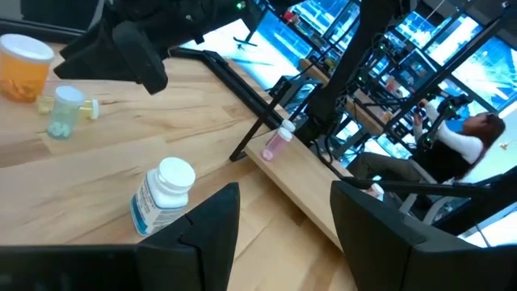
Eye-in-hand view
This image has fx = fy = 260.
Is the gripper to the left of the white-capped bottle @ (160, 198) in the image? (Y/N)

N

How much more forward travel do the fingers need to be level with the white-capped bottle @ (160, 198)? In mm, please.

About 130 mm along the axis.

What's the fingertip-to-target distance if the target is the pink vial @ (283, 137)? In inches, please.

The fingertips are 13.2 in from the pink vial @ (283, 137).

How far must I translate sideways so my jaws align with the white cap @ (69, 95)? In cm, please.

Roughly 22.0 cm to the left for the white cap @ (69, 95).

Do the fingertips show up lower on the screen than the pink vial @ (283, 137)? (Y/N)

Y.

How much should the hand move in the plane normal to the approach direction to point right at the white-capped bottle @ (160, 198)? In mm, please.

The sideways and vertical offset from the gripper's axis to the white-capped bottle @ (160, 198) is 111 mm to the left and 80 mm down.

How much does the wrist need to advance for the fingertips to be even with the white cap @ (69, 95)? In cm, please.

18.8 cm in the pointing direction.

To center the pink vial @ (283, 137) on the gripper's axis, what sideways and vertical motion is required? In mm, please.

Aligning the claw with the pink vial @ (283, 137) in the gripper's own frame takes 25 mm to the right and 78 mm down.

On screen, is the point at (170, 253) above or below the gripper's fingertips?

In the image, the point at (170, 253) is below the gripper's fingertips.

